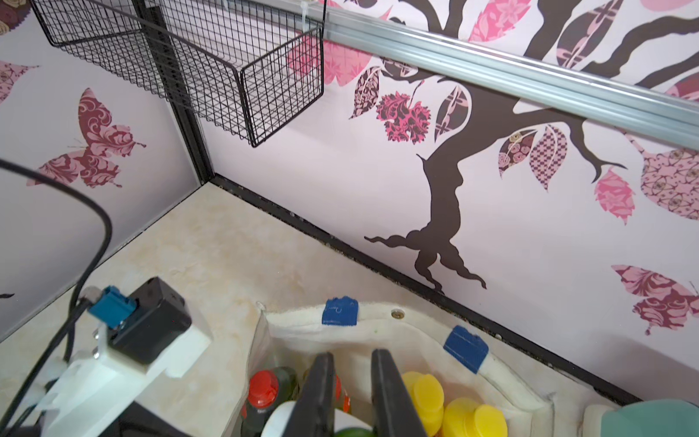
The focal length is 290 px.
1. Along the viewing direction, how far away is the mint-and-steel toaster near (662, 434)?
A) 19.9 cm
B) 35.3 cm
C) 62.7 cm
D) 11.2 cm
B
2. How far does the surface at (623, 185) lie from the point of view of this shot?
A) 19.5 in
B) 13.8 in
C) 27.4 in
B
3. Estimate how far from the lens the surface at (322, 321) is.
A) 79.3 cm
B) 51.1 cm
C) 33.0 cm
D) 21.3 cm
C
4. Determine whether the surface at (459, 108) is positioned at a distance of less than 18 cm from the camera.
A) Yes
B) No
B
